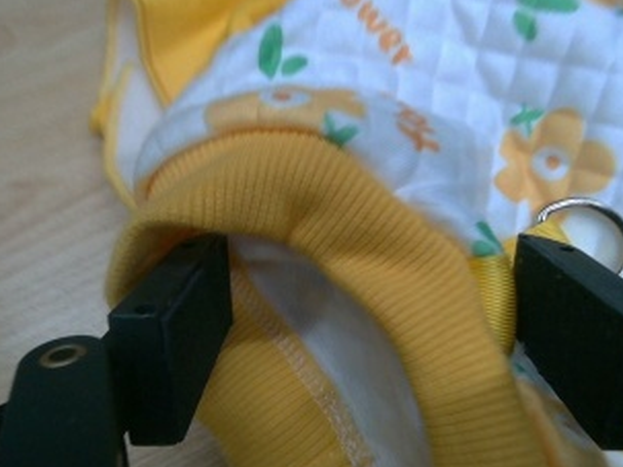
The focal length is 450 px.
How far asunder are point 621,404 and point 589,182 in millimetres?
57

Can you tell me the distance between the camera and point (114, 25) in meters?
0.139

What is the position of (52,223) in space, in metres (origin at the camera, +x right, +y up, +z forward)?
(-0.071, 0.003, 0.124)

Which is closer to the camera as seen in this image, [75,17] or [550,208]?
[550,208]

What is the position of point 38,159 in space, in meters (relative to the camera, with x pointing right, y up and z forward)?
(-0.080, 0.022, 0.132)

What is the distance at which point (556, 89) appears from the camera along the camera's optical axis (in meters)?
0.113

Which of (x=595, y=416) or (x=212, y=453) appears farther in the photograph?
(x=212, y=453)

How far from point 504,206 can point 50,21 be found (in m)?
0.156

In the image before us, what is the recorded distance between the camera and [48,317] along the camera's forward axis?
0.375ft

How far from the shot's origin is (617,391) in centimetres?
6.3

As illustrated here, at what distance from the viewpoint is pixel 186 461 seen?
0.336ft

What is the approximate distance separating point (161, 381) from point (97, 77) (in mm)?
117

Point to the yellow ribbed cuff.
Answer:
(323, 198)

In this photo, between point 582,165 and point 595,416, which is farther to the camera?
point 582,165

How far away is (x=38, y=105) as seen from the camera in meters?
0.139

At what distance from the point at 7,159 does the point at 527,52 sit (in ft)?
0.485

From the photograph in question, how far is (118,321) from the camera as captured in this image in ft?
0.204

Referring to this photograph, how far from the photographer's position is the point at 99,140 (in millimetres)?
135

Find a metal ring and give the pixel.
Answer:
(601, 225)
